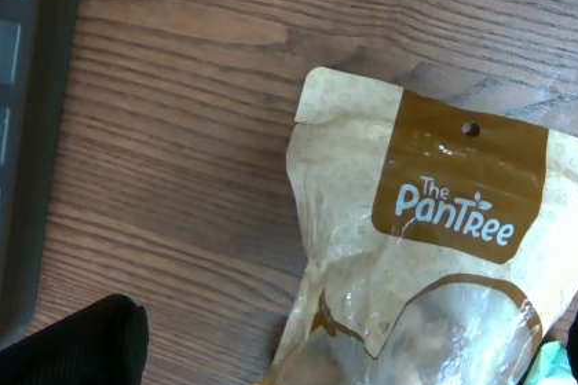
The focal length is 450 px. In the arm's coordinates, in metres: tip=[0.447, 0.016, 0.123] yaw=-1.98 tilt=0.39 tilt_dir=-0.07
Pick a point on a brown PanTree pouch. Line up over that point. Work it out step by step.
Brown PanTree pouch: at (463, 204)
Spot straight below the gripper: (379, 229)
Offset right in the image ≈ 0.034 m
Offset up in the image ≈ 0.010 m
Image right, in the arm's axes = (cos(yaw), sin(yaw)) = (cos(-1.98), sin(-1.98)) = (-0.398, -0.917)
Image up, in the arm's axes = (-sin(yaw), cos(yaw)) = (0.917, -0.398)
Move = offset right × image right + offset up × image up = 0.034 × (-0.398, -0.917) + 0.010 × (0.917, -0.398) = (-0.004, -0.035) m
New position = tip + move = (0.447, 0.016) + (-0.004, -0.035) = (0.443, -0.019) m
Length of the move = √((-0.004)² + (-0.035)²) = 0.035 m
Lined up already (within 0.02 m)? 0.035 ≥ 0.02, so no
